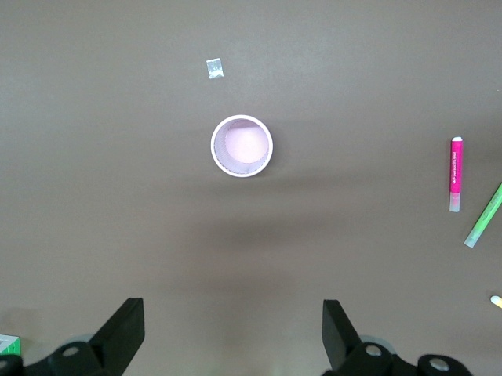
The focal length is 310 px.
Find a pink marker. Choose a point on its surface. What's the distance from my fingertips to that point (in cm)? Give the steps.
Where the fingertips would meet: pixel (234, 306), depth ≈ 16.4 cm
Pink marker: pixel (457, 144), depth ≈ 51.0 cm
Ahead = object depth - fingertip depth = 51.0 - 16.4 = 34.6 cm
Right of the fingertips ≈ 35.6 cm
Down from the fingertips ≈ -14.2 cm
Distance = √(ahead² + right² + down²) = √(34.6² + 35.6² + (-14.2)²) = 51.6 cm
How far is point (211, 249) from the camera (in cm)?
58.7
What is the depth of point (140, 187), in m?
0.563
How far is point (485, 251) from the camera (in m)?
0.560
